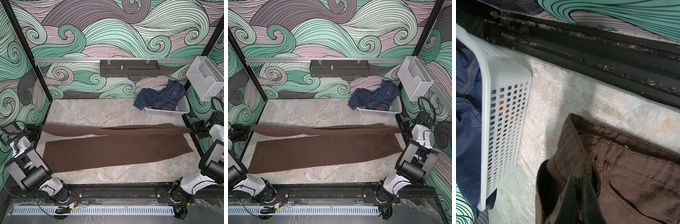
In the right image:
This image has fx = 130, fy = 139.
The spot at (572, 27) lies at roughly 246 millimeters from the camera.
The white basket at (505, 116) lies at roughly 232 millimeters from the camera.
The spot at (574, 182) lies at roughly 84 millimeters from the camera.
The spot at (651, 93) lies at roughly 162 millimeters from the camera.
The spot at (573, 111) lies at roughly 225 millimeters from the camera.
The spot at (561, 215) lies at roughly 61 millimeters from the camera.
